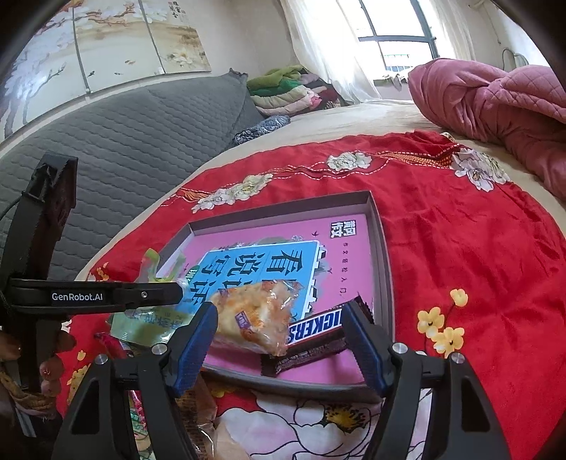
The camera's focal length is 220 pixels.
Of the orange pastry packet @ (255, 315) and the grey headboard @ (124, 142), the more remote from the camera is the grey headboard.
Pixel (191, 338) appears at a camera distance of 8 cm.
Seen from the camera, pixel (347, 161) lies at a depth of 41 cm.
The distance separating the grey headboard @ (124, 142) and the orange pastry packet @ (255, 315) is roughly 93 cm.
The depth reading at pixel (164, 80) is 97 cm.
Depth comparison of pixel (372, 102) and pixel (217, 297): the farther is pixel (372, 102).
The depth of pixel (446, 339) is 11 cm.
